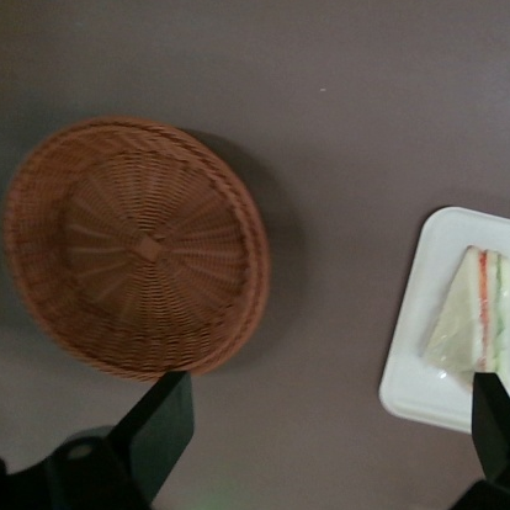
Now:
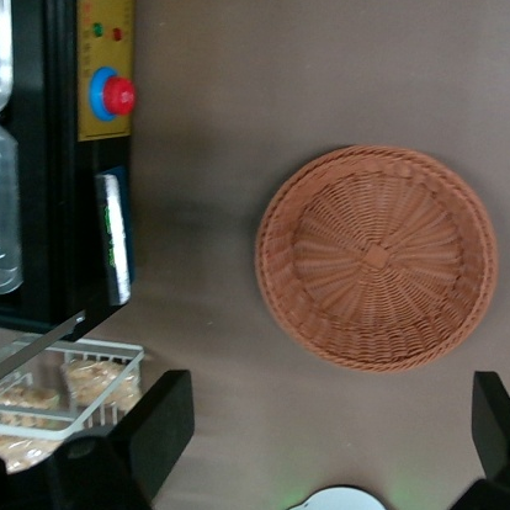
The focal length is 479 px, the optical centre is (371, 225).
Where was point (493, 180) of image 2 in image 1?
[285, 173]
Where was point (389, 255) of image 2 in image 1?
[164, 248]
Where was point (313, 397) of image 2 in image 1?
[91, 405]
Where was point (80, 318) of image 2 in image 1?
out of view
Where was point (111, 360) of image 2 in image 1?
out of view
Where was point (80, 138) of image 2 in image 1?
out of view
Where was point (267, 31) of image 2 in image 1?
out of view
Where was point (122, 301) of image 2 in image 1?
out of view
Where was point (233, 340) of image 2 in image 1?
[1, 331]
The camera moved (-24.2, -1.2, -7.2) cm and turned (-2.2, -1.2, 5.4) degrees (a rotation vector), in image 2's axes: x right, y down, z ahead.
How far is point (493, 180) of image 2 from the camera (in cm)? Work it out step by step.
Match in image 1: (285, 173)
Lens distortion: small
With the camera's turn undone = (285, 173) rotated by (2.2, 1.2, -5.4) degrees = (290, 162)
Shift in x = 290 − 493 = -203 px
Pixels from centre = 290 − 371 = -81 px
Depth = (focal length × move right − pixels from centre × move ahead) ÷ shift = (479 × (-24.2) − (-81) × (-7.2)) ÷ (-203) = (-11591.8 − 583.2) ÷ (-203) = -12175 ÷ (-203) = 60.0 cm
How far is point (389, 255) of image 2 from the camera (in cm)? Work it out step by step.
Match in image 1: (164, 248)
Lens distortion: small
With the camera's turn undone = (164, 248) rotated by (2.2, 1.2, -5.4) degrees = (178, 248)
Shift in x = 178 − 389 = -211 px
Pixels from centre = 178 − 371 = -193 px
Depth = (focal length × move right − pixels from centre × move ahead) ÷ shift = (479 × (-24.2) − (-193) × (-7.2)) ÷ (-211) = (-11591.8 − 1389.6) ÷ (-211) = -12981.4 ÷ (-211) = 61.5 cm
